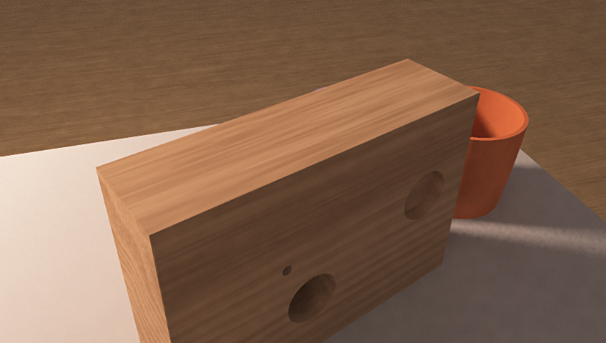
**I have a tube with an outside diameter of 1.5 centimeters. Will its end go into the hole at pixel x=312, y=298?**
yes

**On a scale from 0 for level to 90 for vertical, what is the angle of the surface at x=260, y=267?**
90 deg

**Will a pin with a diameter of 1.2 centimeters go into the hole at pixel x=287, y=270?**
no

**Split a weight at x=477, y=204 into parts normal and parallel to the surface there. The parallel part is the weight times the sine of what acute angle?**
84 deg

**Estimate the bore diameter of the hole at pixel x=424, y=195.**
3.2 centimeters

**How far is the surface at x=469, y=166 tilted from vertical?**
3 deg

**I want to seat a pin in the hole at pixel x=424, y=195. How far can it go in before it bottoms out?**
0.9 centimeters

